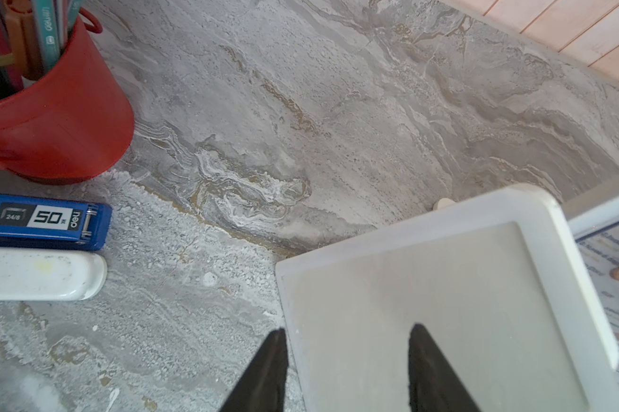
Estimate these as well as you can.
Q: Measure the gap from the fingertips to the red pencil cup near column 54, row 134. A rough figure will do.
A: 8 in.
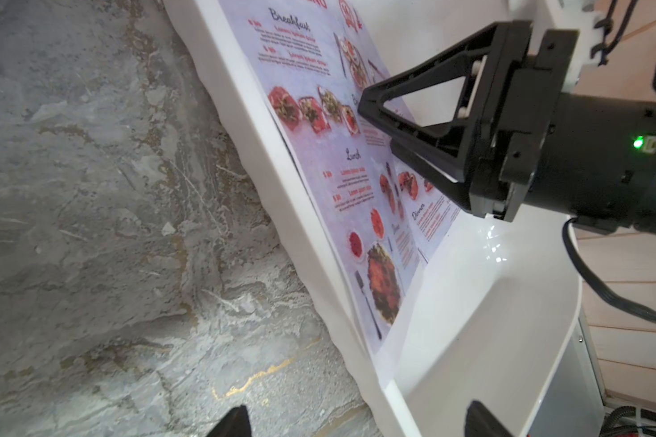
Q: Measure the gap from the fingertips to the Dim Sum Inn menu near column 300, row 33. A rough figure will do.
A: 6 in.
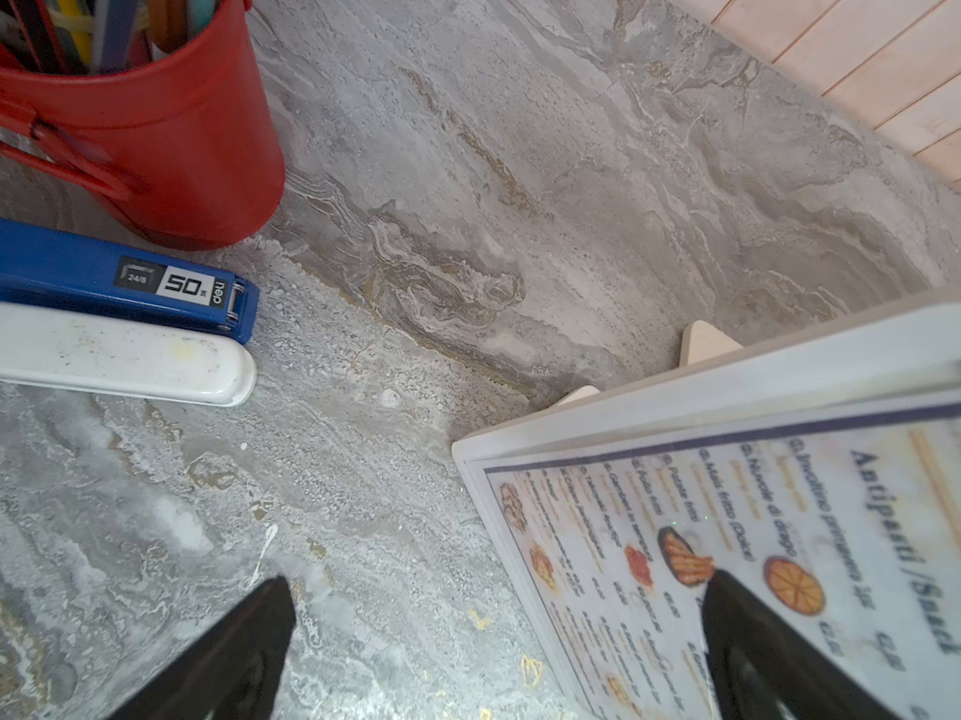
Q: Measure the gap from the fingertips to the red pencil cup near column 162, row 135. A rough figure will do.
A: 7 in.
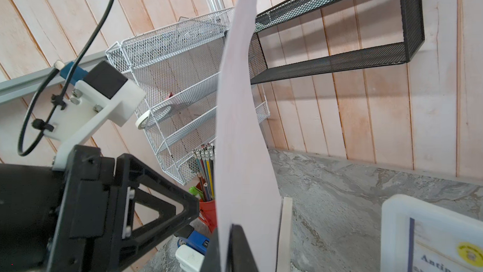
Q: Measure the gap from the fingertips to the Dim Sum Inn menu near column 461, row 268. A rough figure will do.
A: 6 in.
